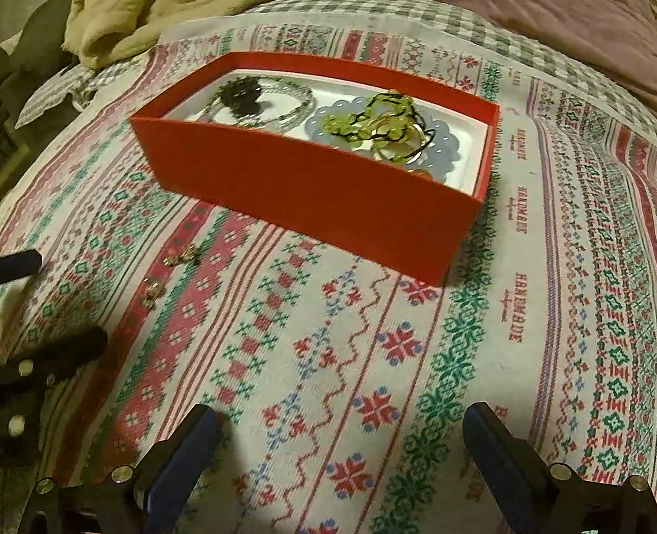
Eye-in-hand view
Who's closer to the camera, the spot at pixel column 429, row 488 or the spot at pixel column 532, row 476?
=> spot at pixel column 532, row 476
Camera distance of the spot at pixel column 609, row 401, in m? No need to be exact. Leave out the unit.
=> 0.10
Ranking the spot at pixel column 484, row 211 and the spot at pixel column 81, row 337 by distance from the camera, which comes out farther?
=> spot at pixel column 484, row 211
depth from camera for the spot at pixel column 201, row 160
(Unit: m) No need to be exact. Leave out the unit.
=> 0.14
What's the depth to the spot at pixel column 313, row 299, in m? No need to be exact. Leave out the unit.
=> 0.14
